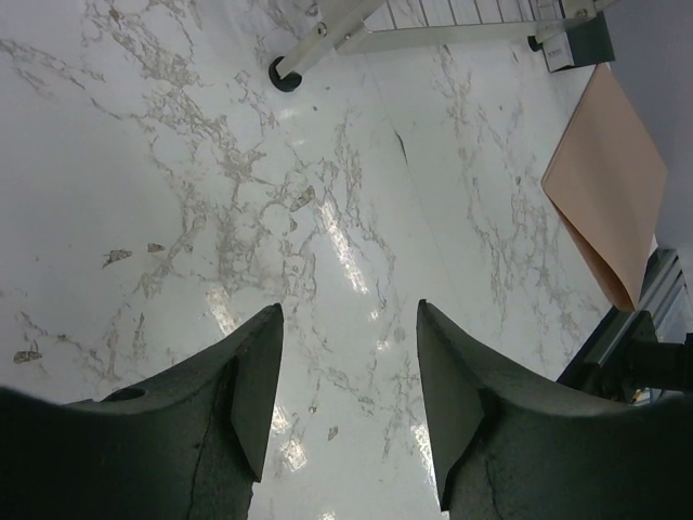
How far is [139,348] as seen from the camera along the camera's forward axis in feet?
0.76

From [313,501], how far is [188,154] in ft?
0.79

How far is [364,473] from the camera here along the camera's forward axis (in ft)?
1.03

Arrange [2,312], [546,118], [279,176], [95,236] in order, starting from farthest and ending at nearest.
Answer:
[546,118] → [279,176] → [95,236] → [2,312]

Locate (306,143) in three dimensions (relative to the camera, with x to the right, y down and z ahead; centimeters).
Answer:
(-3.3, -8.6, 31.1)

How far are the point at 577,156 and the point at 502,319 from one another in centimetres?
27.3

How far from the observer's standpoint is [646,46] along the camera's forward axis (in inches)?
26.60

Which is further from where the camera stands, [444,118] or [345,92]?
[444,118]

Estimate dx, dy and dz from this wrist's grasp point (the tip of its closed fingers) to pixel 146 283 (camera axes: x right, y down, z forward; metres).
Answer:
(-0.114, -0.006, 0.088)

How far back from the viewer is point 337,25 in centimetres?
23.8

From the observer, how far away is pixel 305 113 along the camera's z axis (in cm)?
31.2

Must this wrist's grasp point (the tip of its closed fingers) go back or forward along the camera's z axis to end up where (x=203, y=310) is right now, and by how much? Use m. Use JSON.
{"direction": "forward", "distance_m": 0.106}

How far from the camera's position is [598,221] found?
553 millimetres

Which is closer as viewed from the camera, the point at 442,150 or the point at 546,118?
the point at 442,150

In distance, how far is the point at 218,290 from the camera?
262 mm

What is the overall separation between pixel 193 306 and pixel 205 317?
0.01 metres

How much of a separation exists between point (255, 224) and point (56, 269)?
0.369 feet

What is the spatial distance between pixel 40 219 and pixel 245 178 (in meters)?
0.12

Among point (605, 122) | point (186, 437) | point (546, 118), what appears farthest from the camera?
point (605, 122)

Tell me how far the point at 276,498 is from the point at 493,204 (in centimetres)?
33.5

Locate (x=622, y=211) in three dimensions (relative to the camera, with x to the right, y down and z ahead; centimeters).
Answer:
(38.2, -7.0, 59.6)

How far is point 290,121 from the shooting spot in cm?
30.4

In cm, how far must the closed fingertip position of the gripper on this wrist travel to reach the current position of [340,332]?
16.7

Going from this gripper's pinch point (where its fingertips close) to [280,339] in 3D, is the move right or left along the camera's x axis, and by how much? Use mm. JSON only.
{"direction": "left", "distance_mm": 23}

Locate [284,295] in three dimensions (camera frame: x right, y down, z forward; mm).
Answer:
(-46, 23, 288)

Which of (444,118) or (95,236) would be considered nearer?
(95,236)

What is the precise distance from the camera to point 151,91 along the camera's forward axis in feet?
0.81
